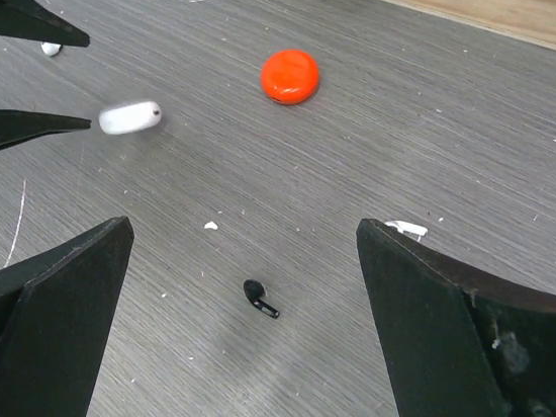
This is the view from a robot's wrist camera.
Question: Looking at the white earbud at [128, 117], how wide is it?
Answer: In reality, the white earbud at [128, 117] is 0.9 inches wide.

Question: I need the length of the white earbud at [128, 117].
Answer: The maximum extent of the white earbud at [128, 117] is roughly 2.0 inches.

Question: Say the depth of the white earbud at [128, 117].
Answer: Measured from the camera, the white earbud at [128, 117] is 12.3 inches away.

